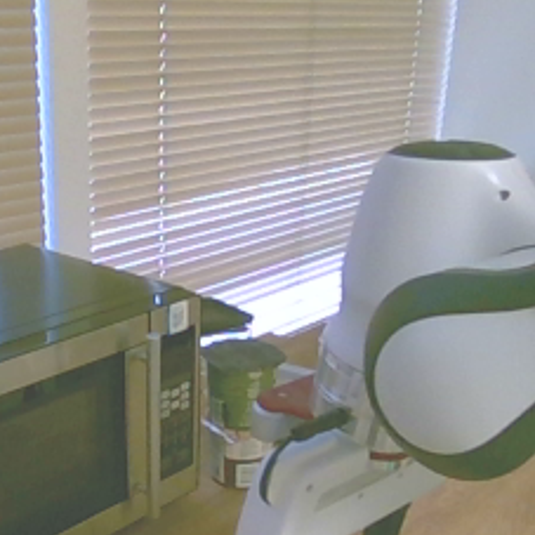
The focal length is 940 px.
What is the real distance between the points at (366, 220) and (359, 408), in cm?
11.0
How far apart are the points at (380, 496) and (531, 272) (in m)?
0.252
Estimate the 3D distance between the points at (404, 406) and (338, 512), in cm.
17.1
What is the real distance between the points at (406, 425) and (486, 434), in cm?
3.6
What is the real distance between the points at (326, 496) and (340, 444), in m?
0.033
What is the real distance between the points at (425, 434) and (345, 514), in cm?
17.7
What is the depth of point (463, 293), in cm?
41.3
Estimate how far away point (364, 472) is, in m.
0.594
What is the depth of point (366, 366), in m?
0.457
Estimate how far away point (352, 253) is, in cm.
54.0
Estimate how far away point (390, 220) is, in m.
0.512
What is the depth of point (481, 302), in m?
0.405
